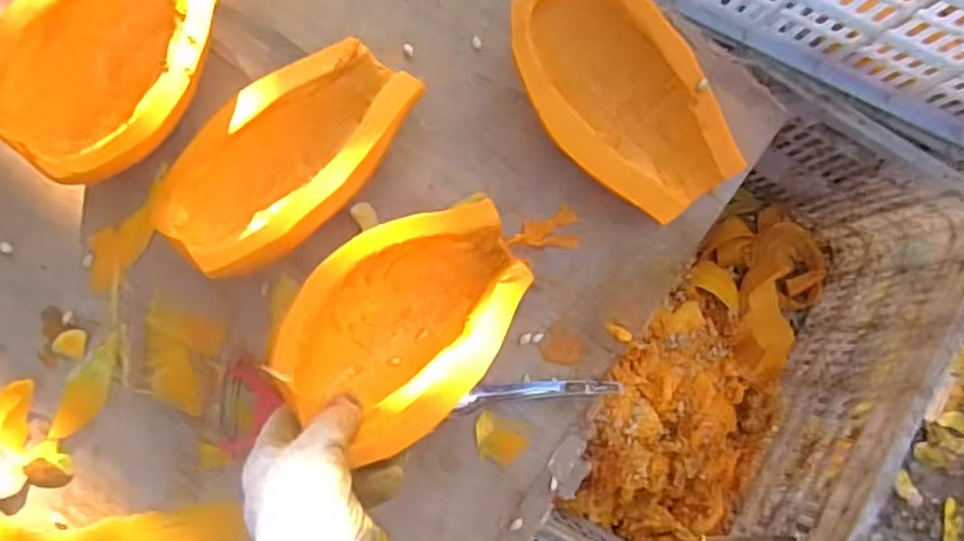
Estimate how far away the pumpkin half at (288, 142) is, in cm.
51.9
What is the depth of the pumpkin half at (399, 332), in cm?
49.0
